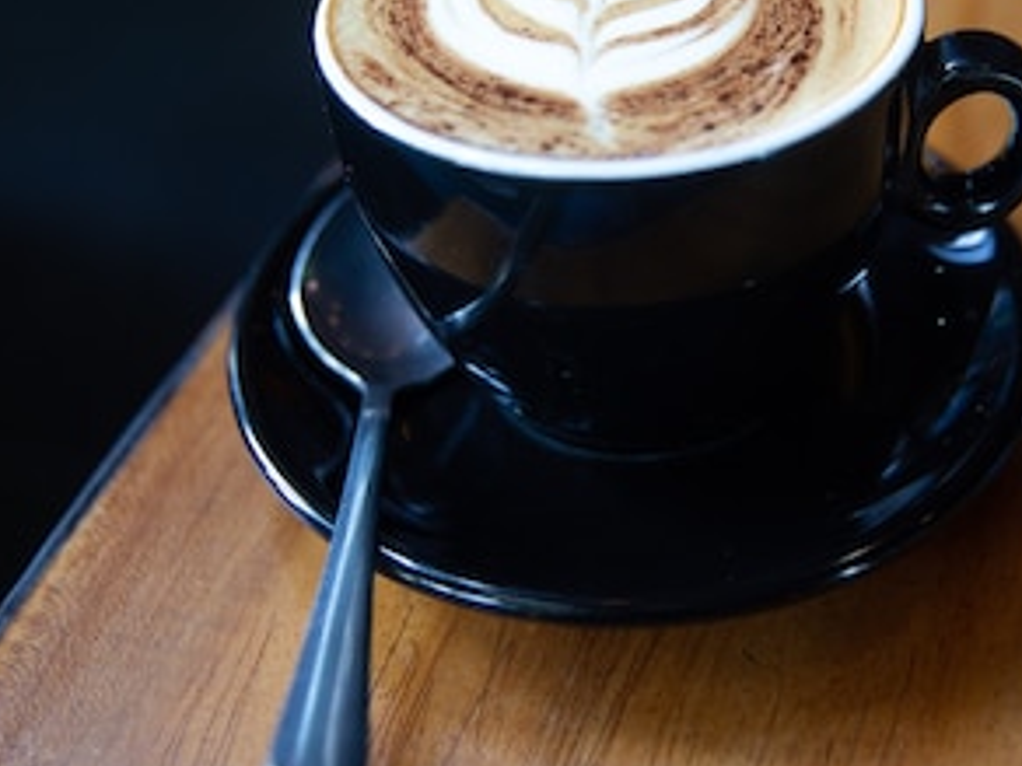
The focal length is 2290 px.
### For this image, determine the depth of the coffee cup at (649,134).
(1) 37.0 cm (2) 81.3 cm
1

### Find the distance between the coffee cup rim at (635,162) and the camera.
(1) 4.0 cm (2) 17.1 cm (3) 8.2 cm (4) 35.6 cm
4

